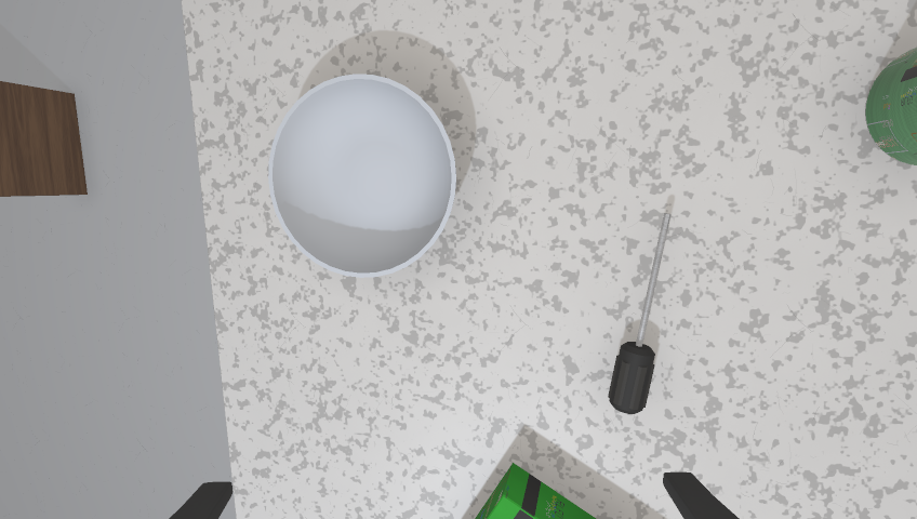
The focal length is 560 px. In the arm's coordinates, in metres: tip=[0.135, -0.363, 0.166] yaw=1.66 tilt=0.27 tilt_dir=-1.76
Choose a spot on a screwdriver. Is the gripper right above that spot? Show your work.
Screwdriver: pixel (636, 353)
Where the gripper would land: (546, 286)
Offset right in the picture ≈ 0.057 m
Offset up in the picture ≈ -0.036 m
Picture right, in the arm's axes = (cos(yaw), sin(yaw)) = (cos(1.66), sin(1.66)) = (-0.089, 0.996)
Picture up, in the arm's axes = (-sin(yaw), cos(yaw)) = (-0.996, -0.089)
Move = offset right · picture right + offset up · picture up = 0.057 · (-0.089, 0.996) + (-0.036) · (-0.996, -0.089) = (0.031, 0.060) m
Target = tip + move = (0.135, -0.363) + (0.031, 0.060) = (0.166, -0.303) m
Length of the move = √(0.031² + 0.060²) = 0.068 m
Lined up (within 0.02 m)? 0.068 ≥ 0.02, so no
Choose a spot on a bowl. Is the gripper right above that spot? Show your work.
Bowl: pixel (362, 175)
Where the gripper would land: (546, 286)
Offset right in the picture ≈ -0.127 m
Offset up in the picture ≈ 0.075 m
Picture right, in the arm's axes = (cos(yaw), sin(yaw)) = (cos(1.66), sin(1.66)) = (-0.089, 0.996)
Picture up, in the arm's axes = (-sin(yaw), cos(yaw)) = (-0.996, -0.089)
Move = offset right · picture right + offset up · picture up = -0.127 · (-0.089, 0.996) + 0.075 · (-0.996, -0.089) = (-0.063, -0.133) m
Target = tip + move = (0.135, -0.363) + (-0.063, -0.133) = (0.072, -0.496) m
Length of the move = √((-0.063)² + (-0.133)²) = 0.147 m
Lined up (within 0.02 m)? 0.147 ≥ 0.02, so no
